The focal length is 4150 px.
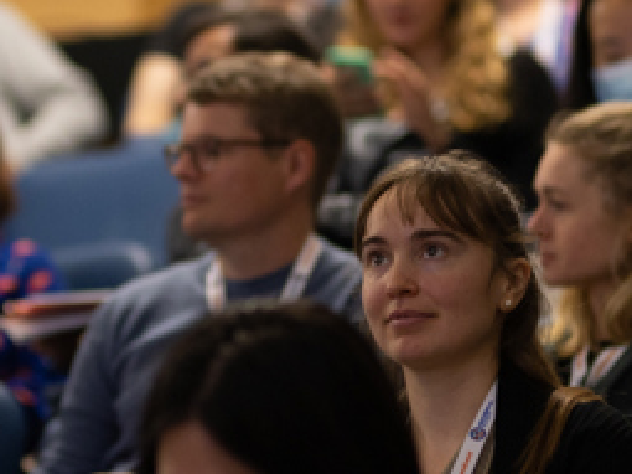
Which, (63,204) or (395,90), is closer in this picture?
(395,90)

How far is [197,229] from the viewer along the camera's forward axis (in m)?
6.79

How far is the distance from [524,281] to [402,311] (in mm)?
186

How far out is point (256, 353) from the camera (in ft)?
11.6

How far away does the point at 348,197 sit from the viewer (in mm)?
8067

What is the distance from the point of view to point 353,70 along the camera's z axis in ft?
28.8

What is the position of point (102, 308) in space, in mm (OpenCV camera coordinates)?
(-359, 121, 6974)

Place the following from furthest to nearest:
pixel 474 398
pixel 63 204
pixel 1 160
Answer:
pixel 63 204 > pixel 1 160 > pixel 474 398

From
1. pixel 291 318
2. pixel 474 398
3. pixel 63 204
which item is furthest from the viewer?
pixel 63 204

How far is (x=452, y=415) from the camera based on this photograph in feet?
16.3

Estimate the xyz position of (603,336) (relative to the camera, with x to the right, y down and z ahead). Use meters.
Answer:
(0.42, 0.14, 6.06)

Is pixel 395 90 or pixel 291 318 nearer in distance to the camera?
pixel 291 318

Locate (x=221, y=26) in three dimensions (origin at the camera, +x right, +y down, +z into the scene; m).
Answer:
(-0.22, -0.49, 9.61)

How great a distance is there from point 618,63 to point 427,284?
2537 mm

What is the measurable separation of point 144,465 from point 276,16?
543 cm

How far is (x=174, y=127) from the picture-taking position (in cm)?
990

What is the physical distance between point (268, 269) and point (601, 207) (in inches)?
36.6

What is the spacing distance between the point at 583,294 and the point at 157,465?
264 centimetres

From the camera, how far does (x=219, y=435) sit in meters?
3.49

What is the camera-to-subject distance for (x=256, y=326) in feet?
11.8

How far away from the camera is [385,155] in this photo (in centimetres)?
857

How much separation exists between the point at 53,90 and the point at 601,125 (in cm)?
562
